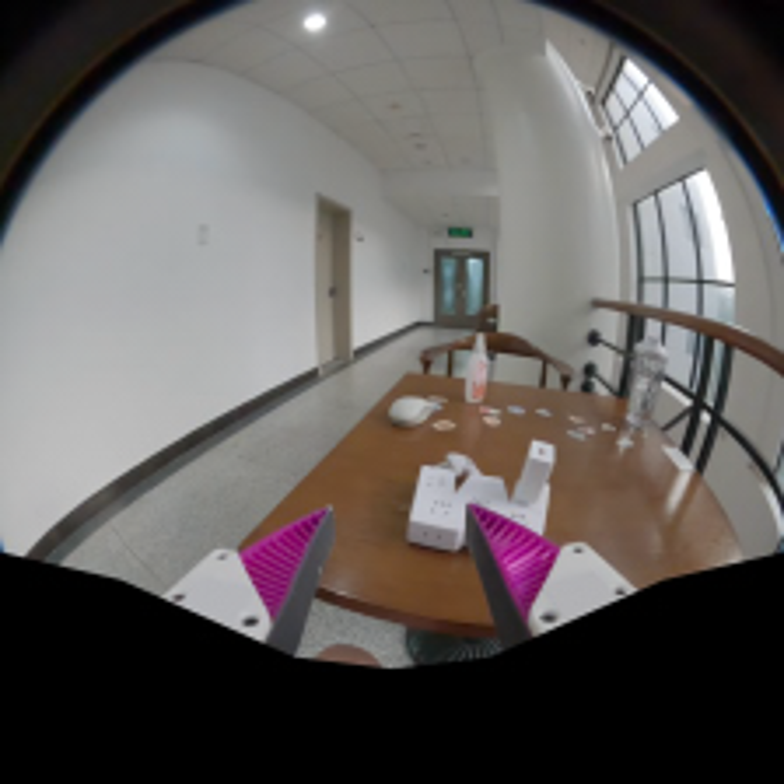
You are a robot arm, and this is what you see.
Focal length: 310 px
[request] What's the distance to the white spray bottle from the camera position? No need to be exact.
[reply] ~631 millimetres
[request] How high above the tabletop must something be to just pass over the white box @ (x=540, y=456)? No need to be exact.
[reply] ~91 millimetres
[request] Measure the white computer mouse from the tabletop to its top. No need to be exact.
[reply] ~42 millimetres
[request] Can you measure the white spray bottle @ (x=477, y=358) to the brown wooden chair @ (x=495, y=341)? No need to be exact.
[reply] ~740 millimetres
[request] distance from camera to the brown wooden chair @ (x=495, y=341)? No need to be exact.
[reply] ~1300 millimetres
